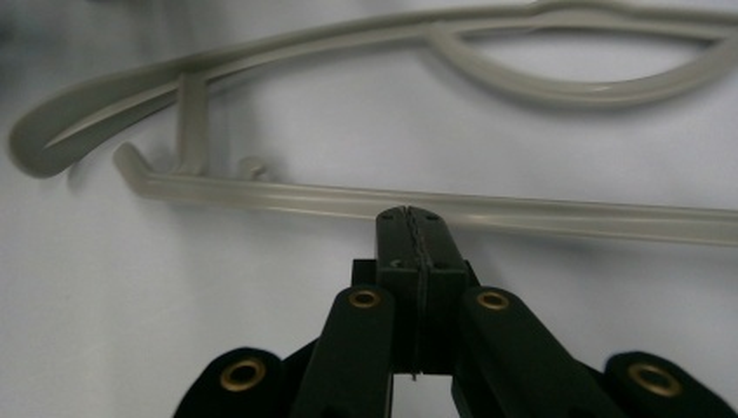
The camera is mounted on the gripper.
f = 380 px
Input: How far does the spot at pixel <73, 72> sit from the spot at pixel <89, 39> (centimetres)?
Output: I get 2.0cm.
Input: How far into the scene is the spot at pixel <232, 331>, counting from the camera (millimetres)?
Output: It's about 123mm away.
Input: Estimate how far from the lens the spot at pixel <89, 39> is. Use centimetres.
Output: 18.7cm.
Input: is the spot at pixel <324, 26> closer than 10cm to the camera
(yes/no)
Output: no
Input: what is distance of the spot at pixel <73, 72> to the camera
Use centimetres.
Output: Somewhere near 18.0cm.
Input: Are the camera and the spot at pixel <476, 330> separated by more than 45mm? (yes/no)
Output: yes
